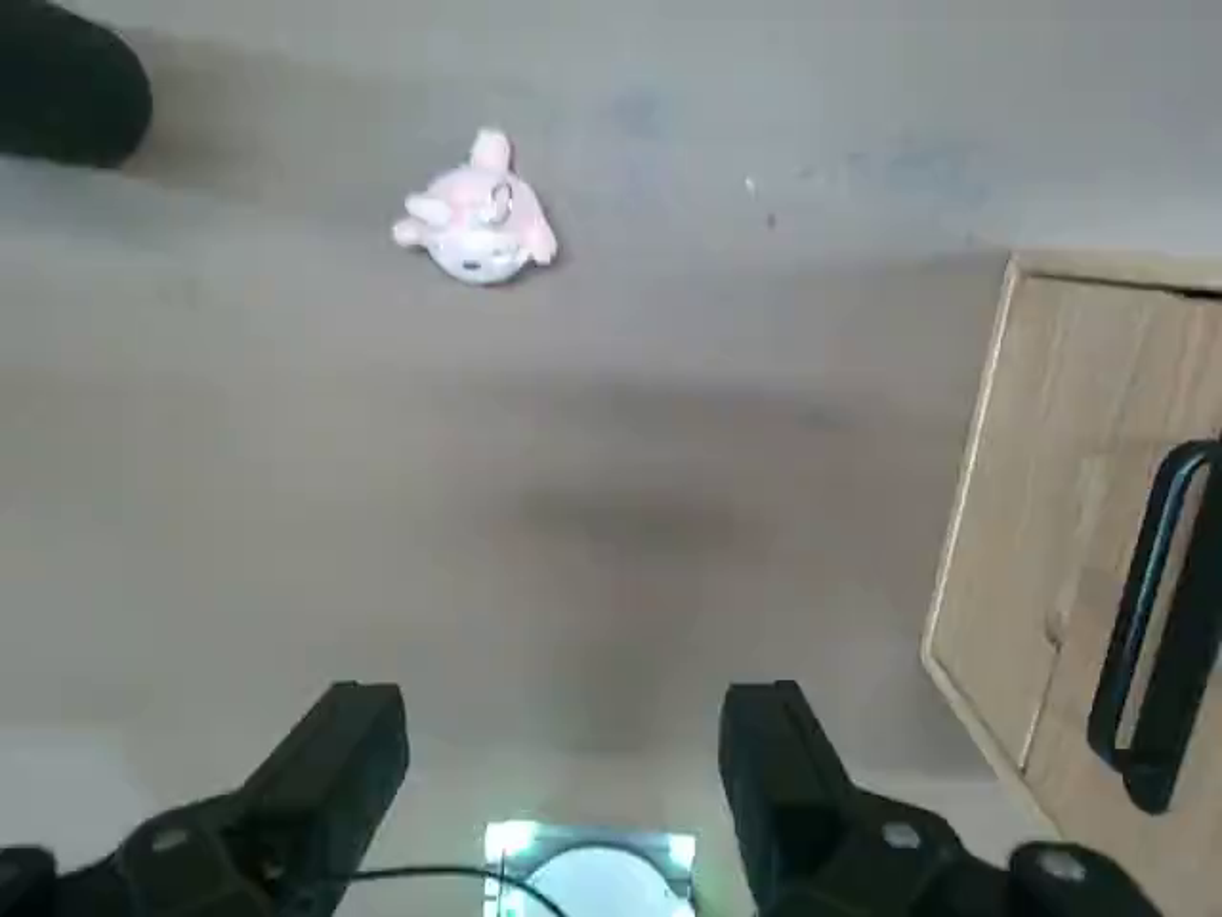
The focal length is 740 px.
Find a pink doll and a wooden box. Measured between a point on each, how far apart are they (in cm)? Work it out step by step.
Pink doll: pixel (480, 228), depth ≈ 45.8 cm
Wooden box: pixel (1070, 518), depth ≈ 44.0 cm
Offset across the image ≈ 40.0 cm
Depth offset = 45.8 - 44.0 = 1.8 cm
Distance = √(offset across the image² + depth offset²) = √(40.0² + 1.8²) = 40.0 cm
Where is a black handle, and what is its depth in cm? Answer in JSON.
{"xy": [1146, 612], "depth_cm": 33.4}
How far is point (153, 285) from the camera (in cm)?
54.4
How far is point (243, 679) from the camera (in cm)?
64.2
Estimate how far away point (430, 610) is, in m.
0.620
